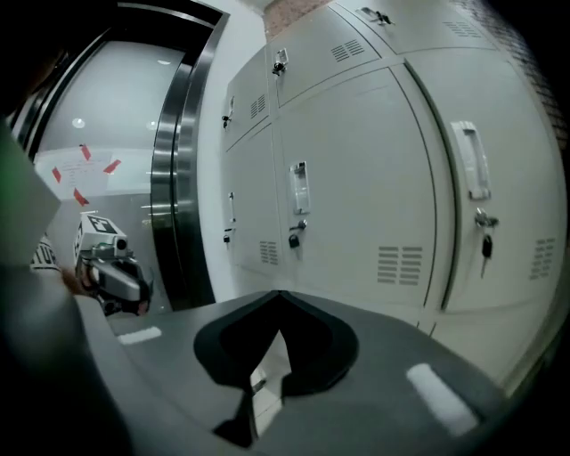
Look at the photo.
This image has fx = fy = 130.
proximity winner the surface at 298,207 vs the locker fronts located at 356,205 = The locker fronts located at 356,205.
depth of the surface at 400,244 = 6.5 in.
the surface at 298,207 distance from the locker fronts located at 356,205 = 4.6 in.
farther from viewpoint the surface at 356,278 vs the surface at 170,201 = The surface at 170,201.
the surface at 306,287 distance from viewpoint = 11.3 in.
the surface at 304,222 depth from viewpoint = 10.8 in.
